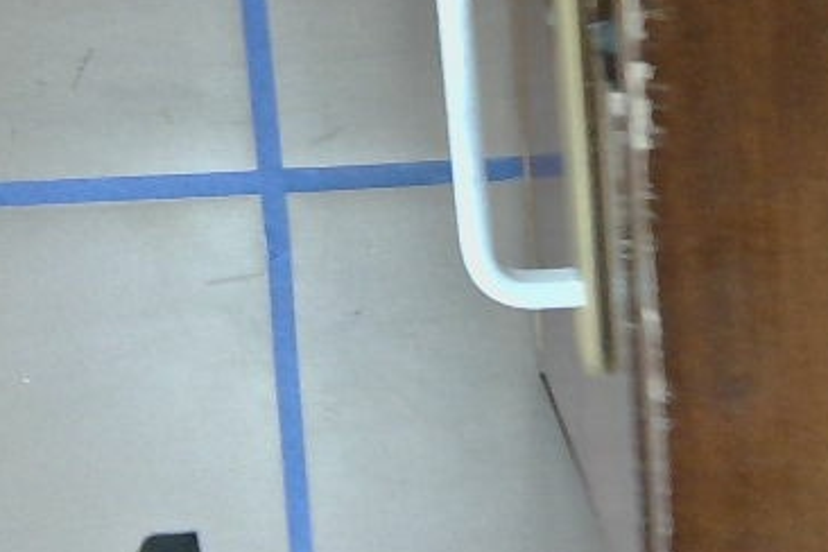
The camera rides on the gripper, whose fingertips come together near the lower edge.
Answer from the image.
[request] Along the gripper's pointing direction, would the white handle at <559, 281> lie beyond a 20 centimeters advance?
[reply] nope
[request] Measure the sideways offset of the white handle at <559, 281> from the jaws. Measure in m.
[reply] right 0.019 meters
